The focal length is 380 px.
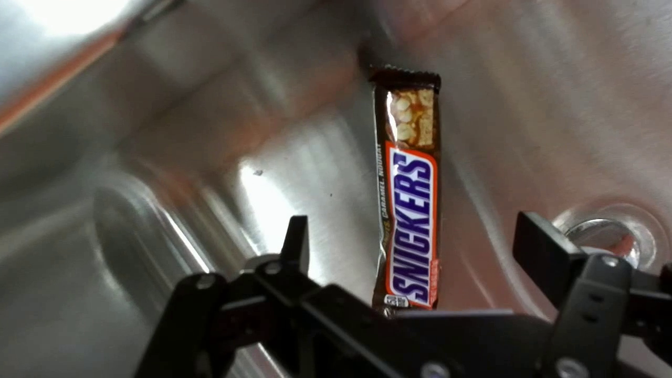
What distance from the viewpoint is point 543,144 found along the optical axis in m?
0.198

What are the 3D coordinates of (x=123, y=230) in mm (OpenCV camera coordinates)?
(-104, 22, 184)

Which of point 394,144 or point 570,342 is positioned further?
point 394,144

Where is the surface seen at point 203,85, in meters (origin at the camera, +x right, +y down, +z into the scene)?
(-0.071, -0.052, 0.202)

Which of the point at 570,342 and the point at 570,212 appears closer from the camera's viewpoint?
the point at 570,342

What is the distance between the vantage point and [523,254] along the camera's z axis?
15.2cm

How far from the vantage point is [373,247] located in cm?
21.6

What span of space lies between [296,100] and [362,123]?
3.7cm

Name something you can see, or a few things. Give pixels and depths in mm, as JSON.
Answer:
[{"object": "brown packet", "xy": [411, 199], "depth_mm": 184}]

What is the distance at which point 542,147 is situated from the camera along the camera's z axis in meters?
0.198

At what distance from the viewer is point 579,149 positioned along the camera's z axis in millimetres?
197

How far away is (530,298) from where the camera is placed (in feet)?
0.711

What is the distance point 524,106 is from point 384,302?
123mm

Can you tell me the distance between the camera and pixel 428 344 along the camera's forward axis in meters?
0.077

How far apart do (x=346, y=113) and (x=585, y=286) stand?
0.136 meters

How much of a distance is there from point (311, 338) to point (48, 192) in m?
0.126

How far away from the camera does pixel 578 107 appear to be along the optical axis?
192 millimetres

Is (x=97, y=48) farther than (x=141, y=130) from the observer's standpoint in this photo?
No
